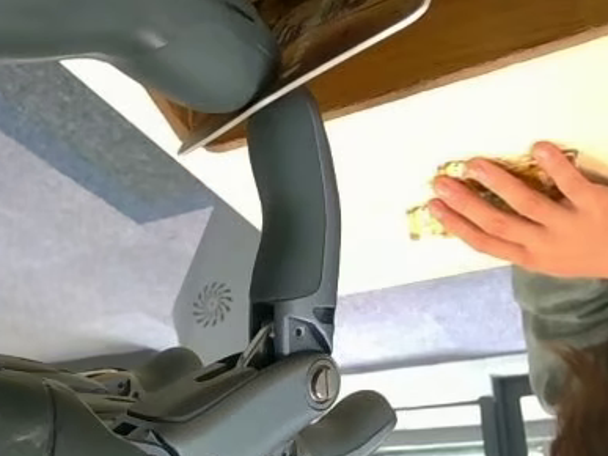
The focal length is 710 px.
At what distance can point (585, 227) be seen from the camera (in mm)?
474

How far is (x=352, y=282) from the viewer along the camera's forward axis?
68.0cm

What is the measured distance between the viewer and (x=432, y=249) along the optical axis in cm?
61.7

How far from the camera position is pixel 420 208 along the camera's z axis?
1.788ft

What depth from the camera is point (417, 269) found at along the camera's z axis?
25.90 inches

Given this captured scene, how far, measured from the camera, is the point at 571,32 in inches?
5.49

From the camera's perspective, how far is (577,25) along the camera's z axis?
0.14m

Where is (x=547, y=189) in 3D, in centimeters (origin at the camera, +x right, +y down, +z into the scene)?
(16.5, -2.6, 48.6)

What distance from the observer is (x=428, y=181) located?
1.659 feet

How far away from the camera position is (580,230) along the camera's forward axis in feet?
1.56
